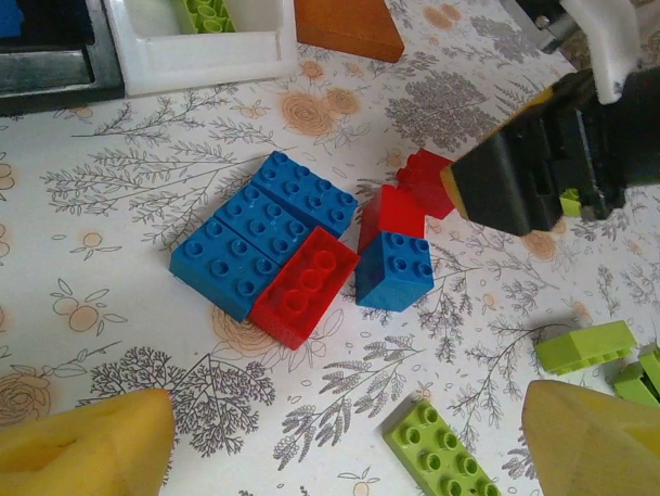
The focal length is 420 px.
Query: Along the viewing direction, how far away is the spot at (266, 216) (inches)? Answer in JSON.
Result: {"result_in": 9.5}
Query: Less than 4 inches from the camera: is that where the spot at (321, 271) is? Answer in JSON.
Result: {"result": false}
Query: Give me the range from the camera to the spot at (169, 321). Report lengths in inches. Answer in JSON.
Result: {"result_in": 8.3}
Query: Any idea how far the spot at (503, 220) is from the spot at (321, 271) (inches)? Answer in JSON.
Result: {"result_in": 4.1}
